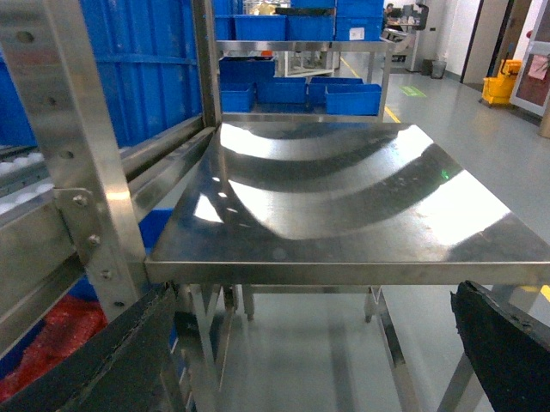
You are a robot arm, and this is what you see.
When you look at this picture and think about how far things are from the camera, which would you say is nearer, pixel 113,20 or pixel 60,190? Pixel 60,190.
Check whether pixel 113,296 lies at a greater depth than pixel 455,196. Nope.
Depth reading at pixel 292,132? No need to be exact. Approx. 906 millimetres.
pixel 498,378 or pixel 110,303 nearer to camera Pixel 498,378.
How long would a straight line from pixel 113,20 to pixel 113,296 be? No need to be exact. Approx. 481 millimetres.
